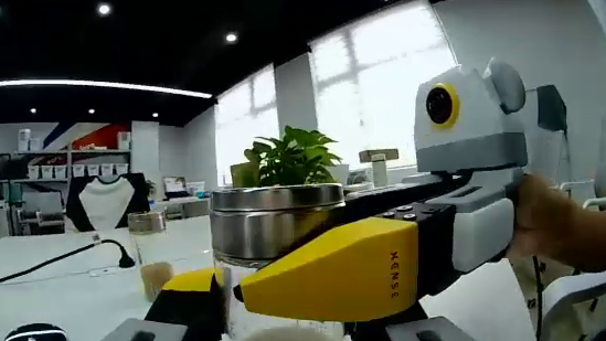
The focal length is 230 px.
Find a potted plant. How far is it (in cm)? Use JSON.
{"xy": [299, 158], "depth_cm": 88.3}
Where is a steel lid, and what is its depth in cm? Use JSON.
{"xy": [299, 196], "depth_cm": 8.0}
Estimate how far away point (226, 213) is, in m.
0.081
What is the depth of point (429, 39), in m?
1.776
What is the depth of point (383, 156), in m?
0.998
